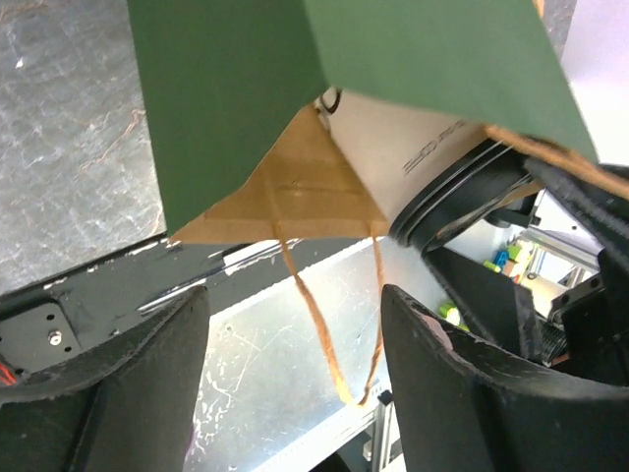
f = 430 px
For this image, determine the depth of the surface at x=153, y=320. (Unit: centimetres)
10.4 centimetres

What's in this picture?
A wrist camera view of a green and brown paper bag with string handles, with a white and black cylindrical object by it, above a grey marbled surface with two dark gripper fingers in front.

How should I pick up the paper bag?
Grip it by its thin string handle and lift slowly so it stays upright and nothing falls out.

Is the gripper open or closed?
Open, fingers apart

